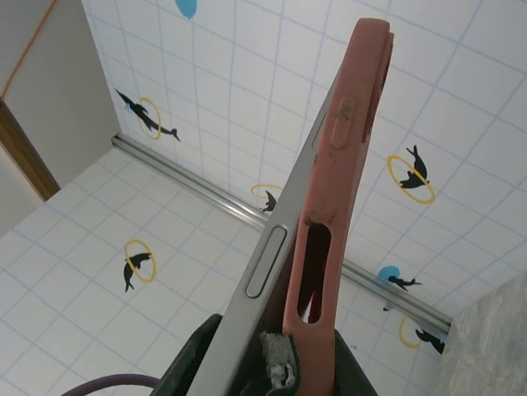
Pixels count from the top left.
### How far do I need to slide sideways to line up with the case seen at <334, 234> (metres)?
0.006 right

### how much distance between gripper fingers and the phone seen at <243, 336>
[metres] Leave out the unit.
0.022

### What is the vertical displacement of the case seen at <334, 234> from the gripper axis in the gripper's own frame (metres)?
0.033 up

